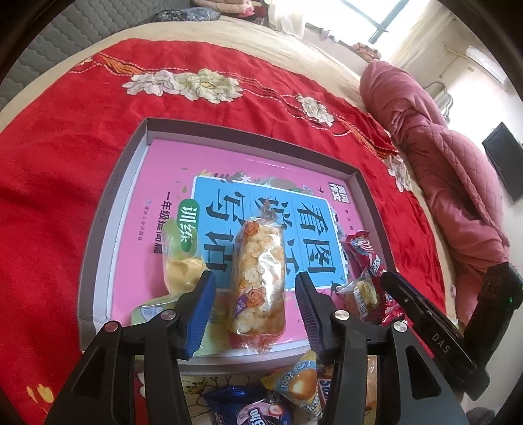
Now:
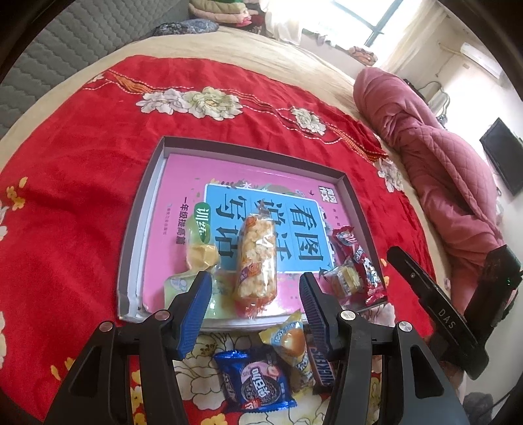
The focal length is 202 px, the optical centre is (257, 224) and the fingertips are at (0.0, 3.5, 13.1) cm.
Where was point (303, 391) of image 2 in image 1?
out of view
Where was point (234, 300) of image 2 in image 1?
[227, 330]
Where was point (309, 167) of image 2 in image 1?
[318, 159]
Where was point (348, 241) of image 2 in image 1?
[364, 250]
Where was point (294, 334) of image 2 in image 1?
[305, 376]
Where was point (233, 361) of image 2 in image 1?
[227, 401]
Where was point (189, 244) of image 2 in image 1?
[168, 257]
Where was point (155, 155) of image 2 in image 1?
[134, 139]
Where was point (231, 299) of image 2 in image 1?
[223, 327]
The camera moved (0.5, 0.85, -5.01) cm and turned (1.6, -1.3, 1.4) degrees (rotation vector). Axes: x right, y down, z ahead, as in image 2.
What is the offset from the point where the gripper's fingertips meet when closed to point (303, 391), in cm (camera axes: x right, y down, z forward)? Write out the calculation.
In image 1: out of view, so can't triangulate
Estimated depth: about 15.1 cm
Right of the camera: about 4.7 cm
Down from the camera: about 17.3 cm
Offset = (right, down, depth) - fingertips = (4.7, 17.3, 15.1) - (0.0, 3.5, 13.1) = (4.7, 13.8, 2.0) cm
Between the fingers? no
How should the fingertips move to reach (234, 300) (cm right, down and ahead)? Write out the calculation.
In image 1: (227, 330)
Lens distortion: too large to triangulate
Estimated depth: about 17.7 cm
Right of the camera: about -2.1 cm
Down from the camera: about 7.1 cm
Offset = (right, down, depth) - fingertips = (-2.1, 7.1, 17.7) - (0.0, 3.5, 13.1) = (-2.1, 3.6, 4.6) cm
Between the fingers? no
